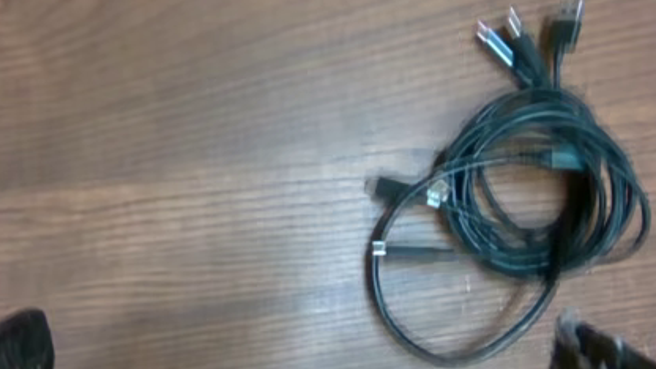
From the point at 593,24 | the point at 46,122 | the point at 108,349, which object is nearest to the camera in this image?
the point at 108,349

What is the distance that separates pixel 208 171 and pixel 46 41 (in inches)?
4.79

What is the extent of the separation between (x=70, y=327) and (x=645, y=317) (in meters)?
0.30

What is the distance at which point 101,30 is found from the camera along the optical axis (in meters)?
0.28

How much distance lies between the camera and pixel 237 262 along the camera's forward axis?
0.867 ft

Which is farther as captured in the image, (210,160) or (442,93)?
(442,93)

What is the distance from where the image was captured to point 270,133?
0.28 metres

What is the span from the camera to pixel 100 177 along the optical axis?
0.27m

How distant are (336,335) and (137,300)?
0.332 feet

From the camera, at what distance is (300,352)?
0.26 m

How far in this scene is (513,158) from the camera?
28.1cm

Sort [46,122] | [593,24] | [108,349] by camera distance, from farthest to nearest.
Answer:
1. [593,24]
2. [46,122]
3. [108,349]

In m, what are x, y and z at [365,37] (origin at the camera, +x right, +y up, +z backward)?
(0.021, 0.087, -0.300)

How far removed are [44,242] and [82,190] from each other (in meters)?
0.03

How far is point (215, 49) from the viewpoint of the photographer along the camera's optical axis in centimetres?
28.9

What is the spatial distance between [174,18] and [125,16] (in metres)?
0.03

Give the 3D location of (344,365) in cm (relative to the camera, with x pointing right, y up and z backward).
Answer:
(0.8, -8.9, -25.8)

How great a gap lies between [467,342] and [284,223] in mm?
111

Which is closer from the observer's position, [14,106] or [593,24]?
[14,106]

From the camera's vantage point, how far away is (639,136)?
0.987 ft

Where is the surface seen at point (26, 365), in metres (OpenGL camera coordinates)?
(-0.051, -0.031, -0.086)

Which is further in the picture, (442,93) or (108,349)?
(442,93)

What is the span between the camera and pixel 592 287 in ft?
0.92
